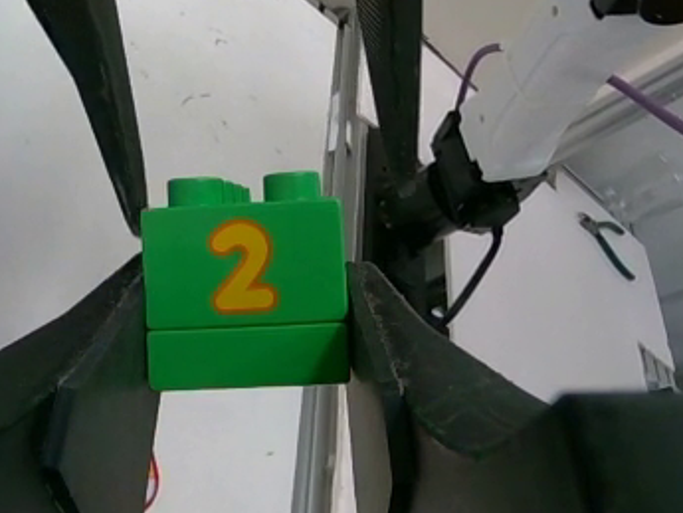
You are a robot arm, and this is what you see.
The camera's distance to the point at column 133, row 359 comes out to 4.6 inches.
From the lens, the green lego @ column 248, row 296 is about 4.8 inches away.
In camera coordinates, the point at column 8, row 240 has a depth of 16.6 inches.
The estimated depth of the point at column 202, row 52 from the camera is 24.2 inches.
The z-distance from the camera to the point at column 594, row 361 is 35.6 inches.
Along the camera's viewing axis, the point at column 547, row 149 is 22.1 inches out.
